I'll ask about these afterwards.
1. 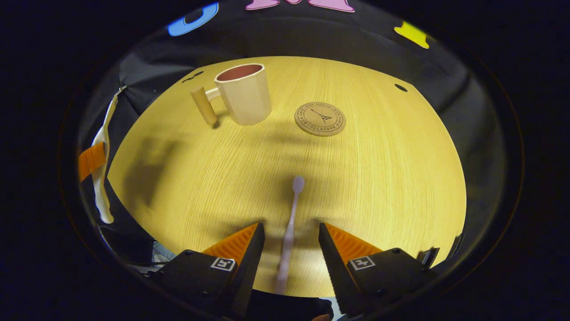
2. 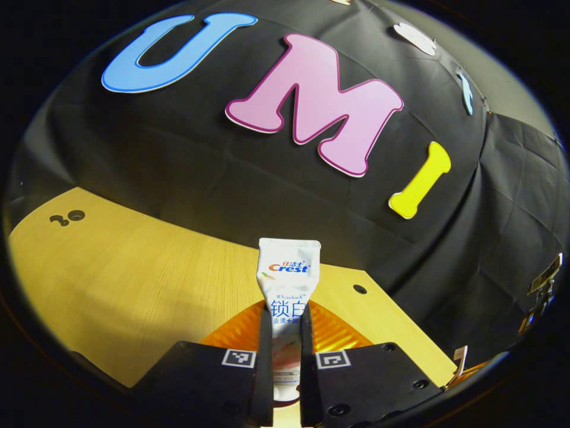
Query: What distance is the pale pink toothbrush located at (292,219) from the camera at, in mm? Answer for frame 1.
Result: 152
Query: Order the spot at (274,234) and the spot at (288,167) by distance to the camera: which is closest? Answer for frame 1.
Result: spot at (274,234)
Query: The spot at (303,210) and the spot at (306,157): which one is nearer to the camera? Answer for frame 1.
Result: spot at (303,210)
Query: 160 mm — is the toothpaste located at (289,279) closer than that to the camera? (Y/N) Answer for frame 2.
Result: Y.
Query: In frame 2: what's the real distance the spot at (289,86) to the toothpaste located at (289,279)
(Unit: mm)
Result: 396
